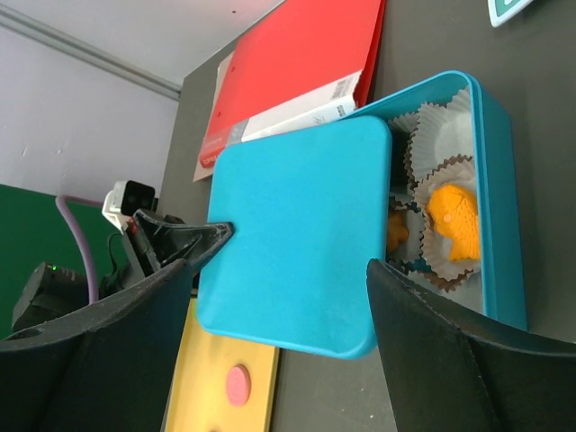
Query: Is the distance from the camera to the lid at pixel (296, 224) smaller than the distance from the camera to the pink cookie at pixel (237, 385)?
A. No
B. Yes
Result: B
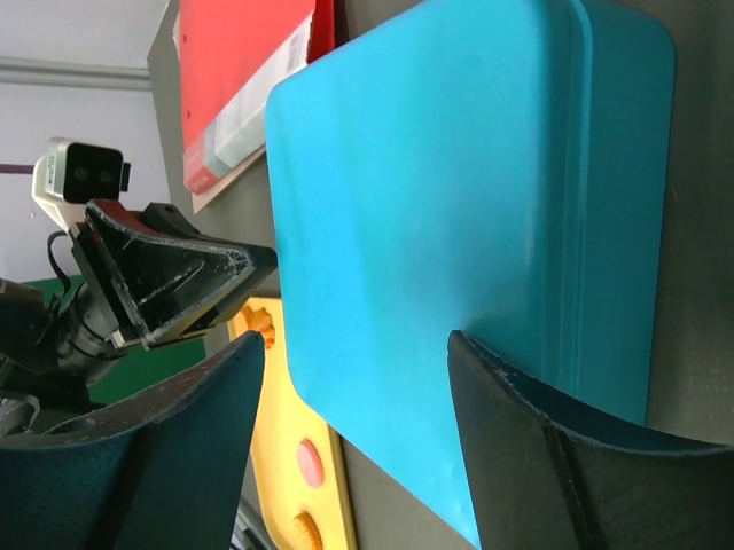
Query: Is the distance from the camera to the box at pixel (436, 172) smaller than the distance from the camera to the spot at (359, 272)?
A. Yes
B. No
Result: A
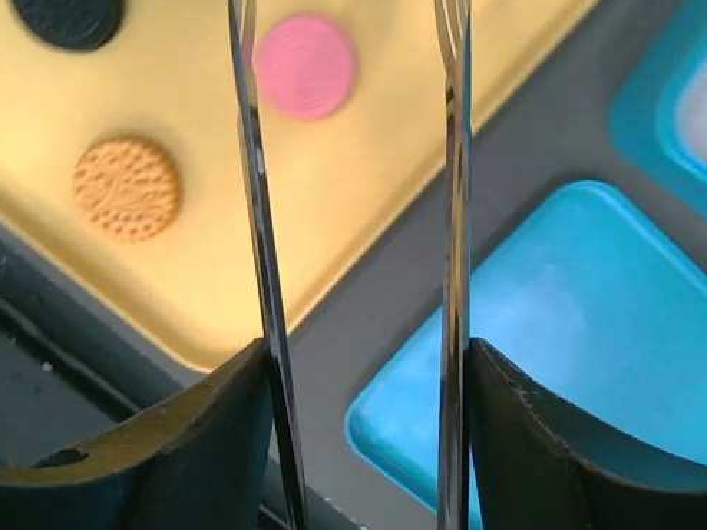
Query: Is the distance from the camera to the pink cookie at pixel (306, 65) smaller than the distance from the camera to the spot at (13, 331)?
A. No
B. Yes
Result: B
